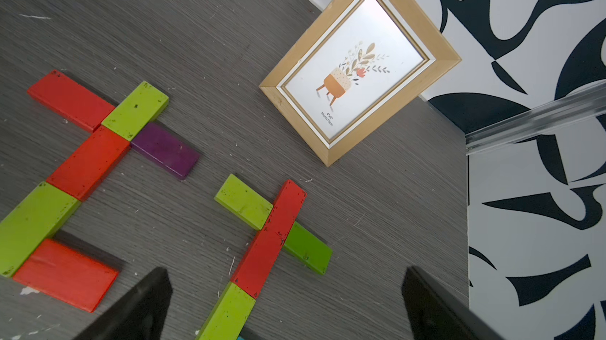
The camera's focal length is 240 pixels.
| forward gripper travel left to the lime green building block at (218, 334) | 6cm. |
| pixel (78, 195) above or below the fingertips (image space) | Above. |
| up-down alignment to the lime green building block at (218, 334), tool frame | 15cm down. |
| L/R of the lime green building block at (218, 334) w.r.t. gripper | Left. |
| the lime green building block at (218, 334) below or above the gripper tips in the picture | Below. |
